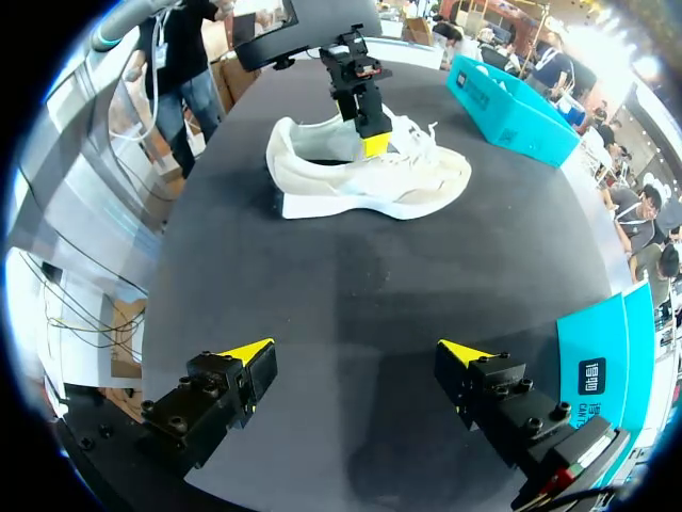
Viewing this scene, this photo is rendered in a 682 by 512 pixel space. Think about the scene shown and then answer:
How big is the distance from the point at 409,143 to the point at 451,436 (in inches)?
13.92

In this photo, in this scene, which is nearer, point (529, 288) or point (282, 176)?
point (282, 176)

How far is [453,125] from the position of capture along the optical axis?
1.390ft

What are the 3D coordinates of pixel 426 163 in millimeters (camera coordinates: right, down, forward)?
(87, -121, 247)

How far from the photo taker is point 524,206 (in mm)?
338

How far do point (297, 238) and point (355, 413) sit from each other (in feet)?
0.729

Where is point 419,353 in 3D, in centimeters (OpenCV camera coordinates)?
(7.2, 10.3, 23.3)

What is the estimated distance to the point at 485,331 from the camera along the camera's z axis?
0.244 metres

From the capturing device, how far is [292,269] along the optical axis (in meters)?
0.264

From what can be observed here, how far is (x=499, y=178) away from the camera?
360 millimetres

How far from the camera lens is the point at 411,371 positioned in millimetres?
224

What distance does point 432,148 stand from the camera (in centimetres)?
24.3

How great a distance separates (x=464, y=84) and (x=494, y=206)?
440 mm

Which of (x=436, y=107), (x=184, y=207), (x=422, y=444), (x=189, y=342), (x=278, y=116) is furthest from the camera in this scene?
(x=436, y=107)

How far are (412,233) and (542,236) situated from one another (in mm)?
279

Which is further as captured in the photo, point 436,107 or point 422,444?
point 436,107

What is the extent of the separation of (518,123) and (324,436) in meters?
0.663

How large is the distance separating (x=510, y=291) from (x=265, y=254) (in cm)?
34.4

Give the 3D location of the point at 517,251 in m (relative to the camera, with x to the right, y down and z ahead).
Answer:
(0.261, -0.018, 0.295)

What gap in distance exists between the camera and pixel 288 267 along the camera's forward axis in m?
0.265

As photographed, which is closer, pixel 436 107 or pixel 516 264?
pixel 516 264

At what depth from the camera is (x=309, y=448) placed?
18.2cm

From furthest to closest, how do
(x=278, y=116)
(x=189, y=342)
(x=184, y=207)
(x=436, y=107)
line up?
(x=436, y=107)
(x=278, y=116)
(x=184, y=207)
(x=189, y=342)
